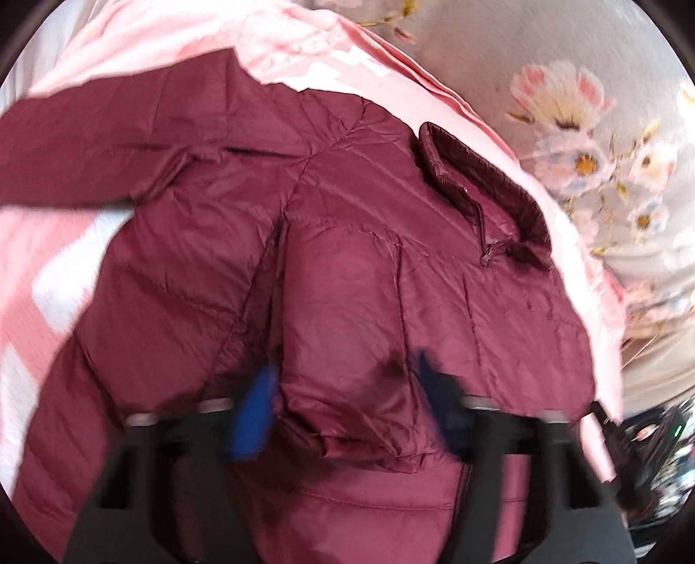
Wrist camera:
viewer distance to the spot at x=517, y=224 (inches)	12.6
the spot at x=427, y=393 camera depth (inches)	3.7
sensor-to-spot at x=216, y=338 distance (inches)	4.2
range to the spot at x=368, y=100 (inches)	10.1
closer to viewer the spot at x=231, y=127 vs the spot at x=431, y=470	spot at x=431, y=470
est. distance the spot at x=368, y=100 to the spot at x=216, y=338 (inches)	11.4
